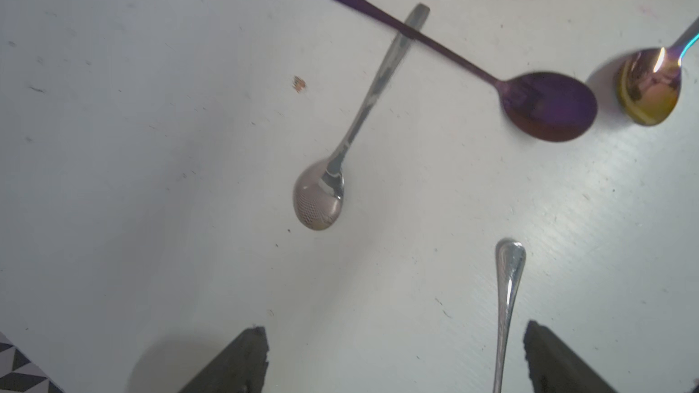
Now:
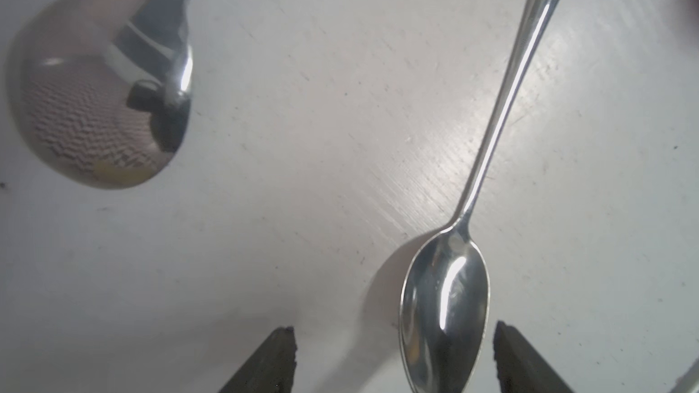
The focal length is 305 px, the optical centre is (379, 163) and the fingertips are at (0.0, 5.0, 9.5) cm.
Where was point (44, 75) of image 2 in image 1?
[302, 192]
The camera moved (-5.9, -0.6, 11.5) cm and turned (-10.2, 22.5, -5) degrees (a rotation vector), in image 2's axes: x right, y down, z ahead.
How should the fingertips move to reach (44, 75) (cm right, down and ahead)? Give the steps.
Same point in image 1: (302, 192)
Lens distortion: small
Without the rotation = (302, 192) rotated by (10.2, -22.5, 5) degrees = (151, 123)
Shift in x = 151 - 44 = 107 px
Pixels from centre = 151 - 379 = -228 px
Depth = (focal length * move right - pixels from centre * move ahead) / shift = (305 * (-5.9) - (-228) * 11.5) / 107 = (-1799.5 - (-2622)) / 107 = 822.5 / 107 = 7.7 cm
Right of the camera = (x - centre x) * depth / focal length = (44 - 379) * 7.7 / 305 = -8.5 cm
Down from the camera = (y - centre y) * depth / focal length = (75 - 163) * 7.7 / 305 = -2.2 cm
Offset = (right, down, depth) - fingertips = (-8.5, -2.2, 7.7) - (0.0, 5.0, 9.5) = (-8.5, -7.2, -1.8) cm
Between the fingers? no
